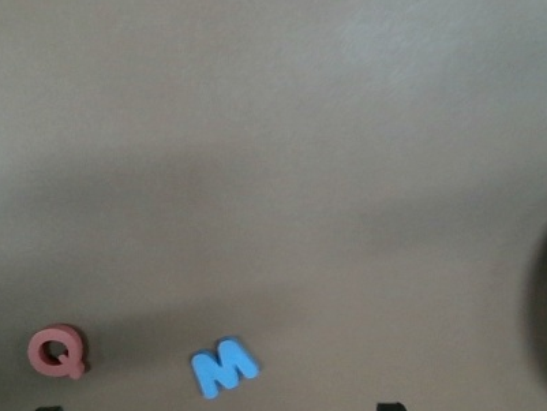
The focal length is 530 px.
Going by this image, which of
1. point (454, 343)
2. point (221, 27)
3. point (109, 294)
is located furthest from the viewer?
point (454, 343)

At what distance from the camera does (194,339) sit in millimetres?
336

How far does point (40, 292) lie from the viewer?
1.063ft

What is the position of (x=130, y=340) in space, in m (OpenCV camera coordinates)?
(-0.092, 0.087, 0.333)

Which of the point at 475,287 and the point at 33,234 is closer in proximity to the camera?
the point at 33,234

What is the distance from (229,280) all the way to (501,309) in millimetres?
179

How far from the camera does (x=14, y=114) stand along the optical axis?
0.306 meters

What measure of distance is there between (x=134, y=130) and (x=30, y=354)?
15.4 centimetres

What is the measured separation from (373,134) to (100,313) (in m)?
0.203

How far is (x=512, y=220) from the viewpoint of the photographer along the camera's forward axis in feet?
1.110

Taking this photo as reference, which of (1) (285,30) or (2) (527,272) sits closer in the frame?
(1) (285,30)

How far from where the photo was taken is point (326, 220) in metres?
0.330

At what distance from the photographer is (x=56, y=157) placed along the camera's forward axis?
31.2cm

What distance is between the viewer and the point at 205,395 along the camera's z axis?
13.23 inches

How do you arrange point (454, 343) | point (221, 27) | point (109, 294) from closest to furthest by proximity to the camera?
1. point (221, 27)
2. point (109, 294)
3. point (454, 343)

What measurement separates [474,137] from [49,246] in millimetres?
269

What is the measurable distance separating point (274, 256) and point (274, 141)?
7.1 centimetres

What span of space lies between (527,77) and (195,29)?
0.201 meters

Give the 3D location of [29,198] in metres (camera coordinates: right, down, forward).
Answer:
(-0.148, -0.004, 0.314)

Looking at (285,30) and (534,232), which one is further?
(534,232)

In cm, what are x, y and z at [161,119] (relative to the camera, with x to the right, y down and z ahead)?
(-6.7, -5.1, 31.3)

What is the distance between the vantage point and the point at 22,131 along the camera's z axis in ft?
1.009

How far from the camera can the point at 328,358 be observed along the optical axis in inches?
13.59
